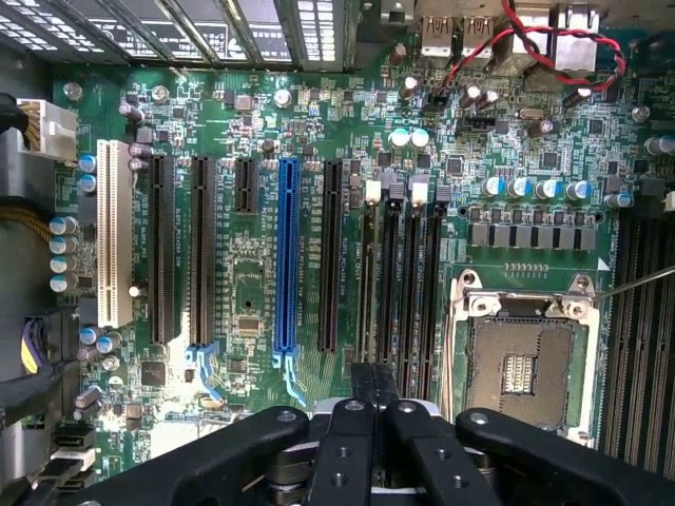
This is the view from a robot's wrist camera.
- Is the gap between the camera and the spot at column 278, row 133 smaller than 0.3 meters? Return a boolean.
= True
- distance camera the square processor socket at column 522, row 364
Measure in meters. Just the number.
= 0.204
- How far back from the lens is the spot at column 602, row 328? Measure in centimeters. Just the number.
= 20.4
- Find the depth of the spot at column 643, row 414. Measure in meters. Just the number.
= 0.207
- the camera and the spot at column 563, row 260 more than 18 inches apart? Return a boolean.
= False
